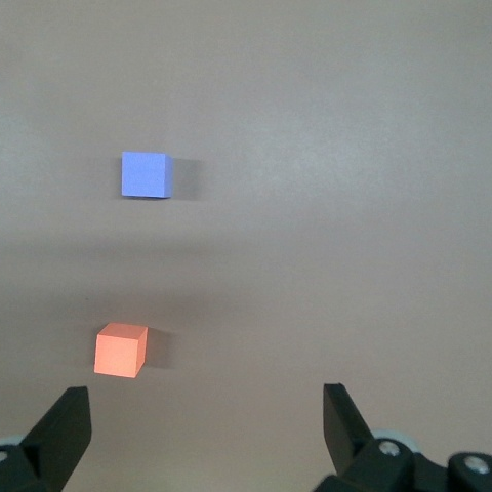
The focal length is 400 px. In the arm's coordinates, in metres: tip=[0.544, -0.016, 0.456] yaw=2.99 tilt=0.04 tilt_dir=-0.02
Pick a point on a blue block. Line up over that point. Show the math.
Blue block: pixel (147, 171)
Where the gripper would land: (236, 250)
Error right in the image ≈ -0.120 m
Error up in the image ≈ 0.117 m
Image right, in the arm's axes = (cos(yaw), sin(yaw)) = (cos(2.99), sin(2.99)) = (-0.989, 0.151)
Image up, in the arm's axes = (-sin(yaw), cos(yaw)) = (-0.151, -0.989)
Move = error right * image right + error up * image up = -0.120 * (-0.989, 0.151) + 0.117 * (-0.151, -0.989) = (0.101, -0.134) m
New position = tip + move = (0.544, -0.016) + (0.101, -0.134) = (0.645, -0.150) m
Distance to move = sqrt(0.101^2 + (-0.134)^2) = 0.168 m
Lined up before moving (within 0.02 m)? 0.168 >= 0.02, so no
